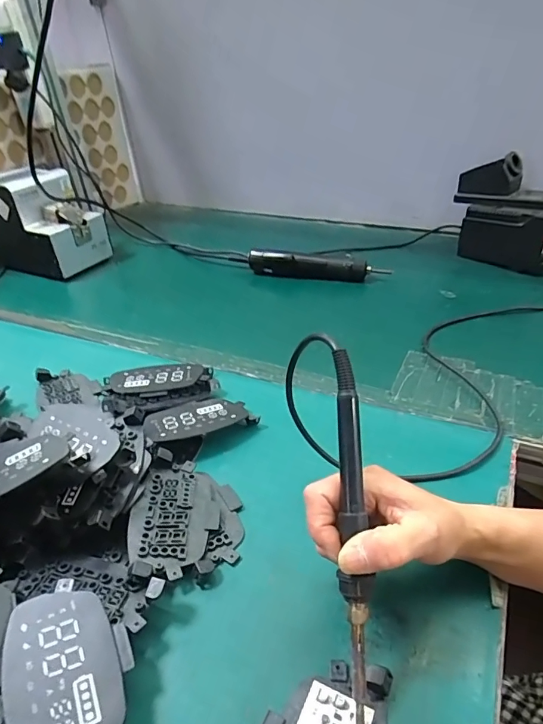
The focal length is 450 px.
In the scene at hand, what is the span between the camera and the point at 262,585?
309mm

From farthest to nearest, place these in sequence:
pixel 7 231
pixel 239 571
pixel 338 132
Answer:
pixel 338 132, pixel 7 231, pixel 239 571

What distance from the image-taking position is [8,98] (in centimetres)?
88.1

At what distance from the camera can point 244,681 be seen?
255 millimetres

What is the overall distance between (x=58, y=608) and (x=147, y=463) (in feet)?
0.46

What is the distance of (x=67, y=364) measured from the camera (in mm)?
573

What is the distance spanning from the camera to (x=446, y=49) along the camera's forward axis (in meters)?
0.92

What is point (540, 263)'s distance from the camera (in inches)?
29.30

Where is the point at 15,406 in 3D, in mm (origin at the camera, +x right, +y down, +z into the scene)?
(-295, 55, 518)

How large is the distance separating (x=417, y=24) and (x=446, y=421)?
0.78 metres

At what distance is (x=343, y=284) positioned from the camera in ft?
2.52

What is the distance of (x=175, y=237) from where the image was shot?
959 mm

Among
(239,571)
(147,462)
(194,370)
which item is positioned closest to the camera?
(239,571)

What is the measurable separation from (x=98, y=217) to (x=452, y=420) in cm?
71.5

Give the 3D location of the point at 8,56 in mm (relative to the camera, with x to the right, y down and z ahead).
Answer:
(-431, -490, 822)

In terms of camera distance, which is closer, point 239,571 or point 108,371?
point 239,571

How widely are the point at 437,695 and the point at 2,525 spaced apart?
1.045 feet

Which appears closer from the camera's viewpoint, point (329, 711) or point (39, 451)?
point (329, 711)

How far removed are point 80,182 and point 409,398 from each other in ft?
2.75

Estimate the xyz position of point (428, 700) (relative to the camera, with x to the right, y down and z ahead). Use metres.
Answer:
(0.096, 0.206, 0.244)

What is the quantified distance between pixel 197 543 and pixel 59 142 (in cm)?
86.9

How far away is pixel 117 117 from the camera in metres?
1.11

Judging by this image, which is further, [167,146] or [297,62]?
[167,146]
